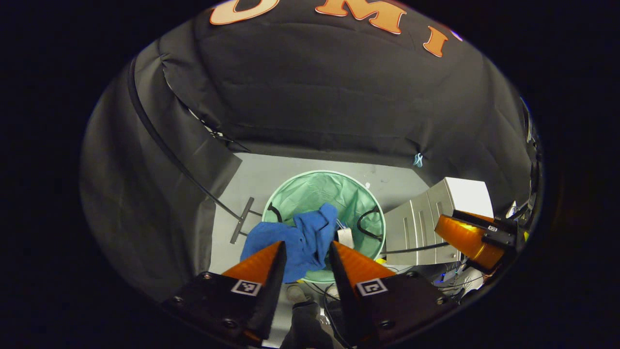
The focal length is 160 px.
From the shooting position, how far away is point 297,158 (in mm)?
1071

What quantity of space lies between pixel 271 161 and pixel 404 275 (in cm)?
104.5

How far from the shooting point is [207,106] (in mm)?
588

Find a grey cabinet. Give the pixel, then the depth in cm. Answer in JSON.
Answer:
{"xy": [421, 220], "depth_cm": 53.0}

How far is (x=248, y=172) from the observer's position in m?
0.984

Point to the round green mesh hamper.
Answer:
(323, 190)

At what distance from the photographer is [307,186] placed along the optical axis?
0.583m

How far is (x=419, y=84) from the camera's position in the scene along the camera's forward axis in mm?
470

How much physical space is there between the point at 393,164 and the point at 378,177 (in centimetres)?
20.0

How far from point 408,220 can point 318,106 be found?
30.10 inches

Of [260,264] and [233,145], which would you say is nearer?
[260,264]

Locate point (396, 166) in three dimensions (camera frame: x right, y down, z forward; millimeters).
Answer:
(730, -101, 1141)

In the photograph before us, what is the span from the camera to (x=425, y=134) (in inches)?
30.76

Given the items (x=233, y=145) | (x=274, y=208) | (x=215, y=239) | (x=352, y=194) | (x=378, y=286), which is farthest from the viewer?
(x=233, y=145)

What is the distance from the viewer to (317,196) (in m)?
0.654

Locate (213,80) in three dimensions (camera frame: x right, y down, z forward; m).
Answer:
(-0.432, -0.496, 0.459)

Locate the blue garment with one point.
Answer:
(303, 239)

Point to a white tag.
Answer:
[345, 236]

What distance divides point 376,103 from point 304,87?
354 millimetres

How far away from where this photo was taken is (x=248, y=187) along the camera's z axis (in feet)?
3.065

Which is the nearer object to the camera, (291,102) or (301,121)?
(291,102)
